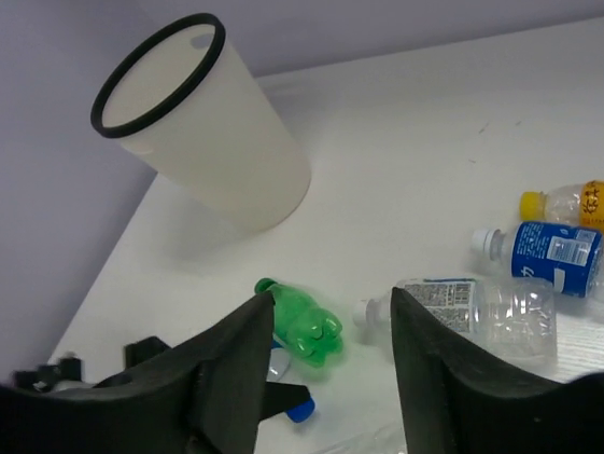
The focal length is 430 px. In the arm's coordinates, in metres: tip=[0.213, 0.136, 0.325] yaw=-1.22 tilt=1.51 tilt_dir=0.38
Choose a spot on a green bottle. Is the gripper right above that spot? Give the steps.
Green bottle: pixel (307, 328)
Spot straight below the gripper: (493, 451)
Gap right in the picture ≈ -0.152 m
Gap up in the picture ≈ 0.118 m
Picture right, in the arm's axes = (cos(yaw), sin(yaw)) = (cos(-1.22), sin(-1.22)) = (0.344, -0.939)
Picture up, in the arm's axes = (-sin(yaw), cos(yaw)) = (0.939, 0.344)
Move = gap right × picture right + gap up × picture up = -0.152 × (0.344, -0.939) + 0.118 × (0.939, 0.344) = (0.059, 0.183) m
Goal = tip + move = (0.213, 0.136) + (0.059, 0.183) = (0.272, 0.319) m
Distance to move = √(0.059² + 0.183²) = 0.192 m
Lined up (within 0.02 m)? 0.192 ≥ 0.02, so no
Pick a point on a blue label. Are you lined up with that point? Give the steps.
Blue label: pixel (556, 252)
Spot straight below the gripper: (493, 451)
Gap right in the picture ≈ 0.095 m
Gap up in the picture ≈ 0.141 m
Picture right, in the arm's axes = (cos(yaw), sin(yaw)) = (cos(-1.22), sin(-1.22)) = (0.344, -0.939)
Picture up, in the arm's axes = (-sin(yaw), cos(yaw)) = (0.939, 0.344)
Move = gap right × picture right + gap up × picture up = 0.095 × (0.344, -0.939) + 0.141 × (0.939, 0.344) = (0.165, -0.041) m
Goal = tip + move = (0.213, 0.136) + (0.165, -0.041) = (0.378, 0.095) m
Distance to move = √(0.165² + (-0.041)²) = 0.170 m
Lined up (within 0.02 m)? 0.170 ≥ 0.02, so no
